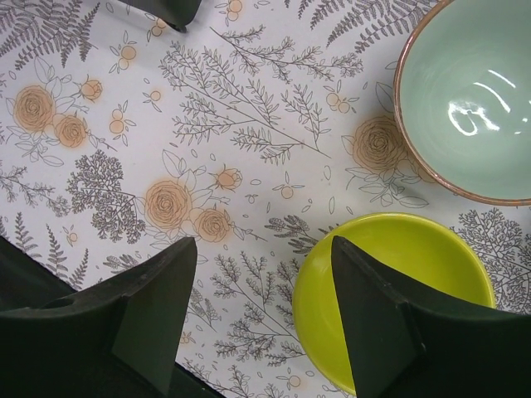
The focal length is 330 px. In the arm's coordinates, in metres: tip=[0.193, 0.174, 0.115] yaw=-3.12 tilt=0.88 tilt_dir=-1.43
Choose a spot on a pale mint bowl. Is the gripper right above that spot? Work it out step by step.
Pale mint bowl: at (463, 75)
Going straight down, the gripper lands at: (285, 227)
Offset right in the image ≈ 0.118 m
Offset up in the image ≈ 0.101 m
Image right, in the arm's axes = (cos(yaw), sin(yaw)) = (cos(-3.12), sin(-3.12)) = (-1.000, -0.022)
Image up, in the arm's axes = (-sin(yaw), cos(yaw)) = (0.022, -1.000)
Move = offset right × image right + offset up × image up = 0.118 × (-1.000, -0.022) + 0.101 × (0.022, -1.000) = (-0.116, -0.104) m
New position = tip + move = (0.193, 0.174) + (-0.116, -0.104) = (0.077, 0.070) m
Length of the move = √((-0.116)² + (-0.104)²) = 0.156 m
Lined up (within 0.02 m)? 0.156 ≥ 0.02, so no
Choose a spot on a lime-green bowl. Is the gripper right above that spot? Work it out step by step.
Lime-green bowl: at (411, 244)
Going straight down, the gripper lands at: (285, 227)
Offset right in the image ≈ 0.086 m
Offset up in the image ≈ -0.008 m
Image right, in the arm's axes = (cos(yaw), sin(yaw)) = (cos(-3.12), sin(-3.12)) = (-1.000, -0.022)
Image up, in the arm's axes = (-sin(yaw), cos(yaw)) = (0.022, -1.000)
Move = offset right × image right + offset up × image up = 0.086 × (-1.000, -0.022) + (-0.008) × (0.022, -1.000) = (-0.086, 0.006) m
New position = tip + move = (0.193, 0.174) + (-0.086, 0.006) = (0.107, 0.180) m
Length of the move = √((-0.086)² + 0.006²) = 0.086 m
Lined up (within 0.02 m)? 0.086 ≥ 0.02, so no
